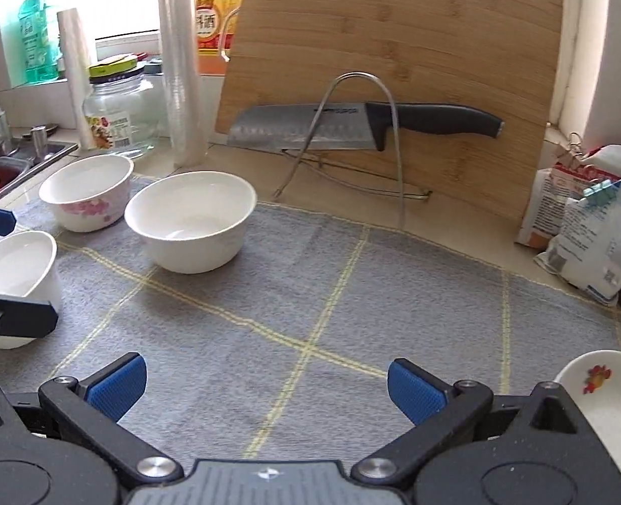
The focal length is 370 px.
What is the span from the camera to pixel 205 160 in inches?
19.36

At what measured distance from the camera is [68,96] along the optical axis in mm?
586

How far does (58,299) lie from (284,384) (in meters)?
0.195

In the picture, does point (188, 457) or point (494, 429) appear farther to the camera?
point (188, 457)

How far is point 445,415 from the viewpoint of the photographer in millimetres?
74

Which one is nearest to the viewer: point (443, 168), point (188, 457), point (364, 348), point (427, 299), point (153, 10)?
point (188, 457)

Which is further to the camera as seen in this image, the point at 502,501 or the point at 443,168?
the point at 443,168

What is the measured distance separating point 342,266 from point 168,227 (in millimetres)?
168

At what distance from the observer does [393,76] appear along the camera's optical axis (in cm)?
33.4

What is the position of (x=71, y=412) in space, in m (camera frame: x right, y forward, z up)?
(-0.051, 0.064, -0.035)

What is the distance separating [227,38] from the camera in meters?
0.435

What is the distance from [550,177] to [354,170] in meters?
0.249

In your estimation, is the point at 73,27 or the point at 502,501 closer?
the point at 502,501

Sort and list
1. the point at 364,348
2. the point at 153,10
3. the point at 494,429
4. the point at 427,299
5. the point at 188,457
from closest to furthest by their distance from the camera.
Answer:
the point at 494,429
the point at 188,457
the point at 364,348
the point at 427,299
the point at 153,10

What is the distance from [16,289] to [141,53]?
1.811 feet

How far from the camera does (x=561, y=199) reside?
13.37 inches

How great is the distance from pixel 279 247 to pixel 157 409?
18.5cm

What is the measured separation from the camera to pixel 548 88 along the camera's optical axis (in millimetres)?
275

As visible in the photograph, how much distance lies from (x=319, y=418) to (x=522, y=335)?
19.0 cm

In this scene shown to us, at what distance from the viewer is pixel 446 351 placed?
10.40 inches

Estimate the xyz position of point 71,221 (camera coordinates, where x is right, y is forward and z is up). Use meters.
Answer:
(-0.241, 0.322, 0.035)

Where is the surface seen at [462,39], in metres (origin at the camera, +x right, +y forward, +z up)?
(0.152, 0.298, 0.205)

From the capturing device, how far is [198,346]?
25.5cm
